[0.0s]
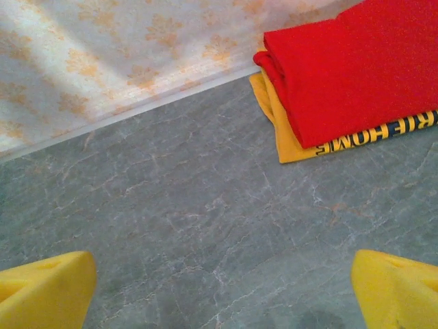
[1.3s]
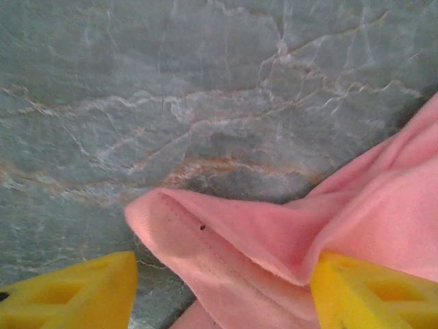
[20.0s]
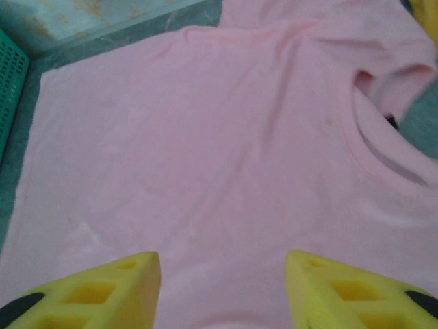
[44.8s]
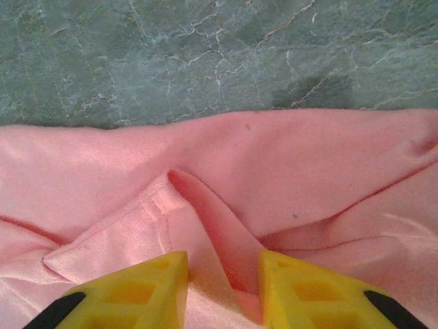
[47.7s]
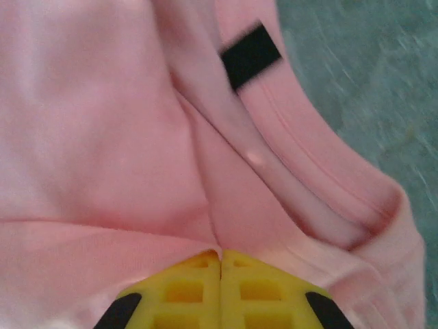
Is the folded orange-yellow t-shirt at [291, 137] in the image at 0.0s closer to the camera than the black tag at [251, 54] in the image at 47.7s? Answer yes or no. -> no
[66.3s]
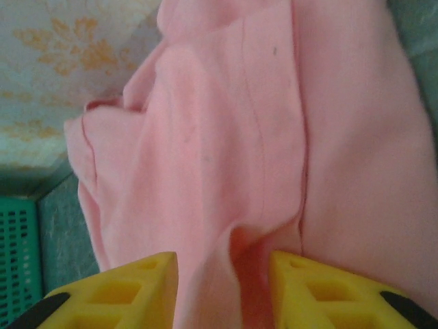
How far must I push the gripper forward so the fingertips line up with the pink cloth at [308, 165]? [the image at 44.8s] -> 0.7 inches
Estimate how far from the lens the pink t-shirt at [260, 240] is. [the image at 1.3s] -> 3.8 inches
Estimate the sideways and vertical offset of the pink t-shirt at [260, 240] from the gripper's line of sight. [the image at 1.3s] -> 0.5 inches right / 0.2 inches up
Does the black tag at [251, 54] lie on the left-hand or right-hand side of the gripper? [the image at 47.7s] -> right
